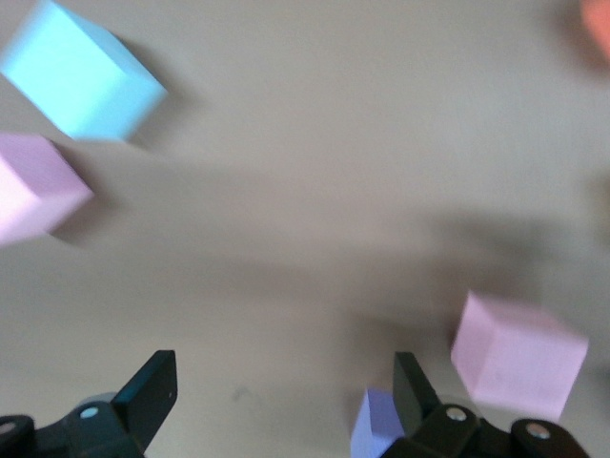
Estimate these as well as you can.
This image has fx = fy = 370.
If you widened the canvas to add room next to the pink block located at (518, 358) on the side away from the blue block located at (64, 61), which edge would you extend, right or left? right
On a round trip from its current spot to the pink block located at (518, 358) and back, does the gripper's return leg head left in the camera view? yes
